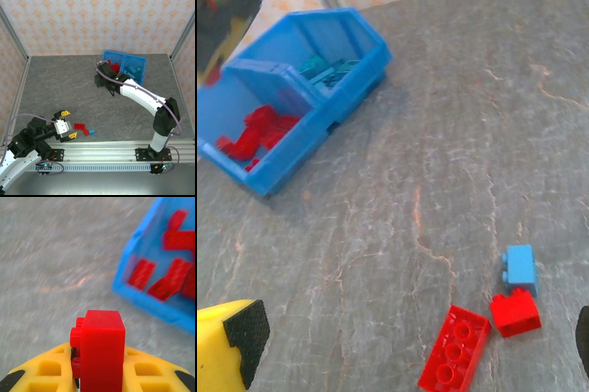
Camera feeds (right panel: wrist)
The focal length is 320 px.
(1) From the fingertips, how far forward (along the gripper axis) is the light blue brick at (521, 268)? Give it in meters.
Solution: 0.130 metres
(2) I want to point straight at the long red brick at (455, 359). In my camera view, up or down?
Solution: down
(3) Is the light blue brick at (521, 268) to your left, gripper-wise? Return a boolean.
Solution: false
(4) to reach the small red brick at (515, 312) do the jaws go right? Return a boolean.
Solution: true
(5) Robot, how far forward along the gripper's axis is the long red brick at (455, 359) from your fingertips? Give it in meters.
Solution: 0.091 metres
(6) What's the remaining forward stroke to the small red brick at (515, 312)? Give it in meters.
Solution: 0.103 metres
